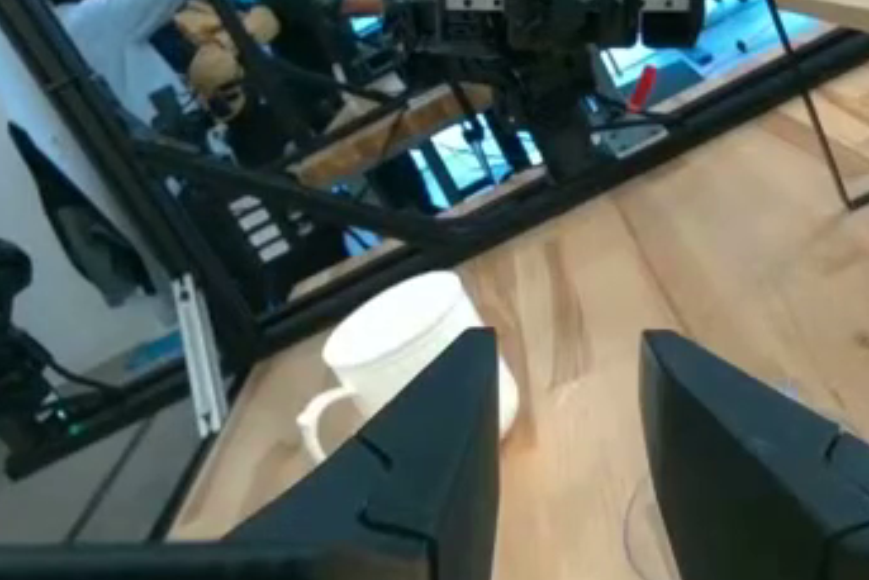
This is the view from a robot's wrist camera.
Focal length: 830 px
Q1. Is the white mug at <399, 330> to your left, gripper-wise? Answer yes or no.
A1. yes

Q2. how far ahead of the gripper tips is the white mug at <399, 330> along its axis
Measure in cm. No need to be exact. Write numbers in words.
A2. thirty centimetres

